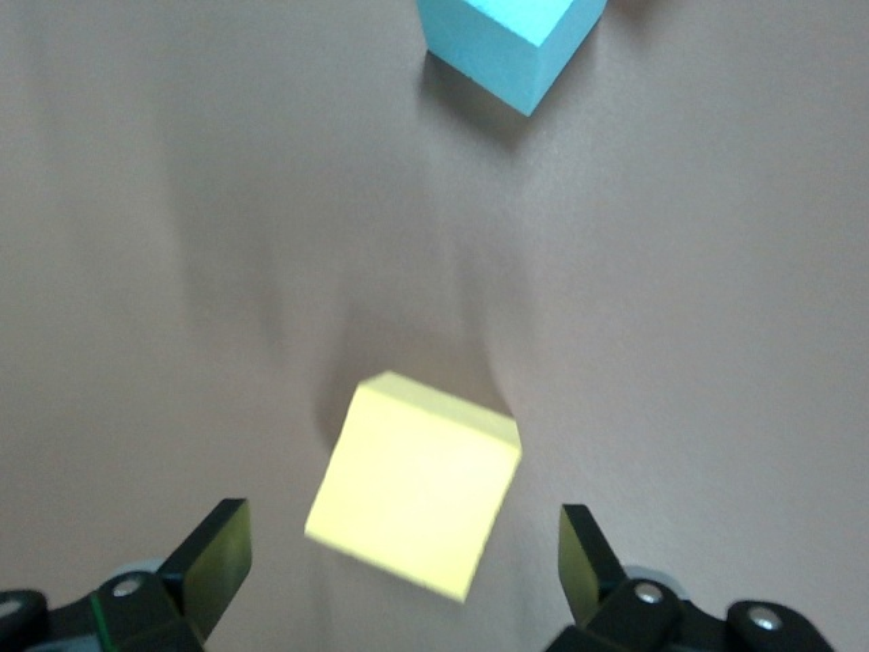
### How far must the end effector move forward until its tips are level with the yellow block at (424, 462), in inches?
1.1

